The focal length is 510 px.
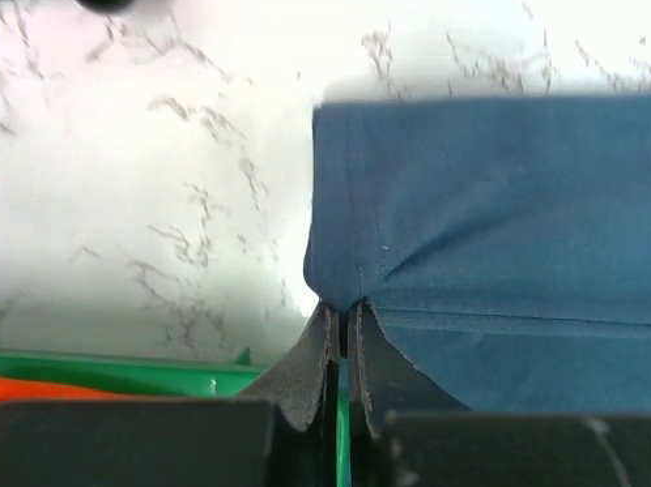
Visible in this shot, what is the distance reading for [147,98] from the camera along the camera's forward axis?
25.5 cm

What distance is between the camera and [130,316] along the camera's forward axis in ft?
0.855

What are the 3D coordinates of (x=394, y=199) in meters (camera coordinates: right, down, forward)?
(0.031, -0.020, 0.231)

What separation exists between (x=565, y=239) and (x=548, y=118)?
0.057m

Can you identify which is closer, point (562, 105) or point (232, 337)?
point (562, 105)

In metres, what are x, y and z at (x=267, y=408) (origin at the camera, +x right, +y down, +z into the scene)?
(-0.004, 0.011, 0.036)

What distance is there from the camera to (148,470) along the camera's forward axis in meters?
0.032

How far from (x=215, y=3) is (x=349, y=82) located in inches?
3.00

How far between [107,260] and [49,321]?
0.044 metres

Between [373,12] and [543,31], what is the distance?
0.081m

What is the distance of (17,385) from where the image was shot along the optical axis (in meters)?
0.195

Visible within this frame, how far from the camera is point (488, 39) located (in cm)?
24.0

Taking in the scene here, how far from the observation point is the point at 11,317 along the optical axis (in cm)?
26.6

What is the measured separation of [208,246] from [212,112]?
6.5cm

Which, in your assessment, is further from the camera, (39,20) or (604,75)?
(39,20)

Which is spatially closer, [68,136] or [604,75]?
[604,75]

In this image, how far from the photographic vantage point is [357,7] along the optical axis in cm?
24.4

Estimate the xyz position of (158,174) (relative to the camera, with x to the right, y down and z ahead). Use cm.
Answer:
(-8.2, -3.4, 25.6)

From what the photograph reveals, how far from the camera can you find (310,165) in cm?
25.0

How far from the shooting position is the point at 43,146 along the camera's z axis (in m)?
0.260

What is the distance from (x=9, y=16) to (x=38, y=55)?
0.078ft
